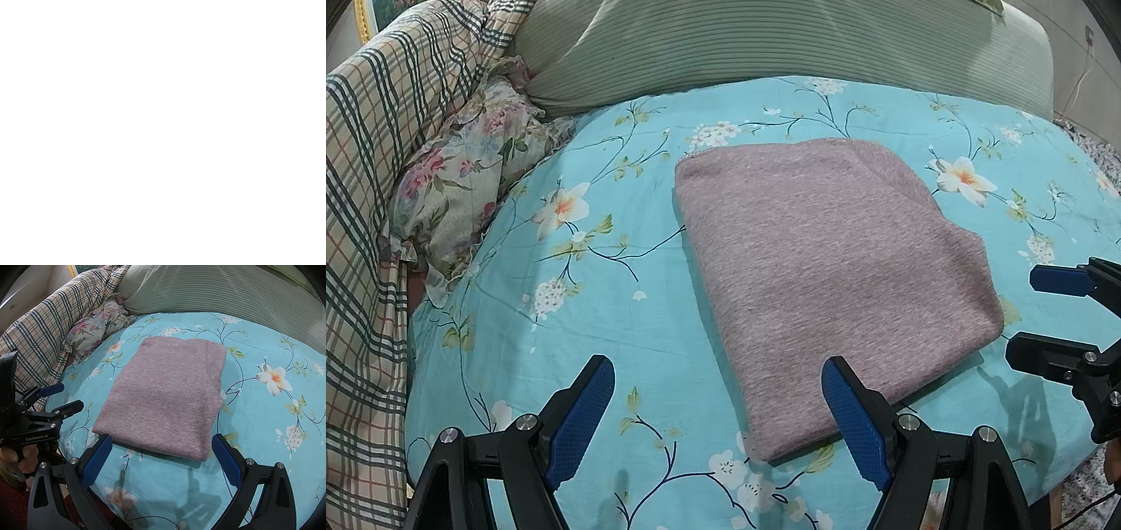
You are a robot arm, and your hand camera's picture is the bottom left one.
From the viewpoint of this photo, the folded garment at <163, 397> is 8 inches away.
distance from the bed at <264, 428> to the folded garment at <163, 397> is roughly 8 inches
The straight-line distance between the spot at <151, 469> and the spot at <203, 479> is 3 inches.
Out of the spot at <249, 393> and the bed at <264, 428>, closest to the camera is the bed at <264, 428>.
The distance from the camera to the spot at <92, 435> exceeds that to the spot at <203, 479> by 3 inches.
The vector from the spot at <92, 435> to the spot at <249, 393> has a length of 14 inches.
